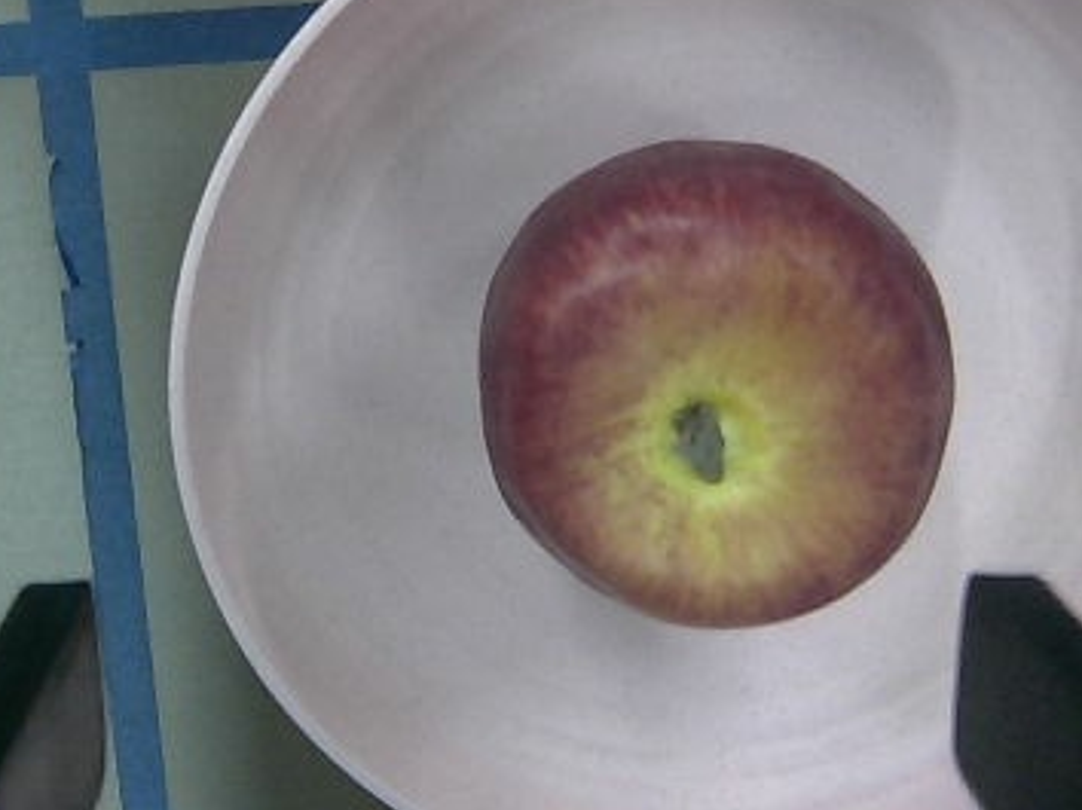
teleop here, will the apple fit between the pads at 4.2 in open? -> yes
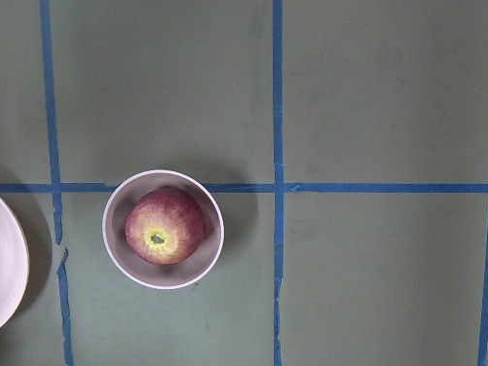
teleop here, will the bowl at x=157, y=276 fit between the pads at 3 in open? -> no
